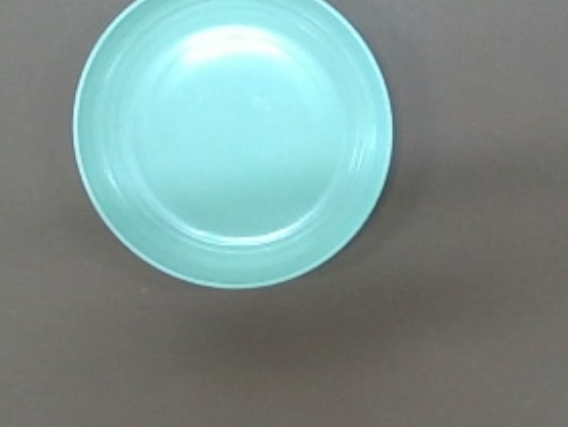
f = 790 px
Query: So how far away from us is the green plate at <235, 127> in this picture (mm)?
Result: 507
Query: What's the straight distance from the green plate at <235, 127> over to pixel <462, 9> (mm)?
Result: 161
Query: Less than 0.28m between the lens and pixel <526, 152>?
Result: no
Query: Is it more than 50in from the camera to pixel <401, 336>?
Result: no
